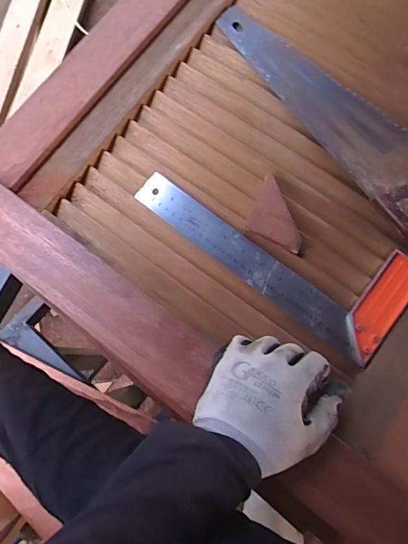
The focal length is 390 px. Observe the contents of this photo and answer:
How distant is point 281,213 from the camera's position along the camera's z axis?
0.42 meters

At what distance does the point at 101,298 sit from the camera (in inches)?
15.61

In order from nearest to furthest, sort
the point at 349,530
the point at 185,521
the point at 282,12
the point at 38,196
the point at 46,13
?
the point at 185,521
the point at 349,530
the point at 38,196
the point at 282,12
the point at 46,13

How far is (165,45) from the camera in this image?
472 millimetres

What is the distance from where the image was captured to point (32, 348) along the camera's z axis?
2.771 feet

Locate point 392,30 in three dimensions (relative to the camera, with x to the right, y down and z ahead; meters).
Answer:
(0.237, -0.304, 0.483)

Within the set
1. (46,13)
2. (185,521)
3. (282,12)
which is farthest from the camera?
(46,13)

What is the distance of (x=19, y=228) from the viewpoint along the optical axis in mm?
413

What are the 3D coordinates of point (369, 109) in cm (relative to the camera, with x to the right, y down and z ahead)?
(18.5, -18.2, 43.3)

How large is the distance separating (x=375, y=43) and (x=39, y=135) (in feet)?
1.40

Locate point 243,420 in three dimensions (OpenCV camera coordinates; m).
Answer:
(0.032, 0.118, 0.320)

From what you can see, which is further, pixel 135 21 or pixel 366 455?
pixel 135 21

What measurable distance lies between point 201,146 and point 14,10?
7.459ft

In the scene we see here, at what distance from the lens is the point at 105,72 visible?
0.46 metres

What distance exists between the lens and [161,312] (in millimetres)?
390

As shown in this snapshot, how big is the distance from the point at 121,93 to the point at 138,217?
0.16m

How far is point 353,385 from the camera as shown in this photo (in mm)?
392

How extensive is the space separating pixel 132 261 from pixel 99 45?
0.907 feet

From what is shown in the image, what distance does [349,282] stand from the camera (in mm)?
416

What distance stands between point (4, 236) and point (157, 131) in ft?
0.70

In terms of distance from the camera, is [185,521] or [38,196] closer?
[185,521]

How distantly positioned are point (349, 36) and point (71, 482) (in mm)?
589

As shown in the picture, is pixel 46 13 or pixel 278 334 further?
pixel 46 13
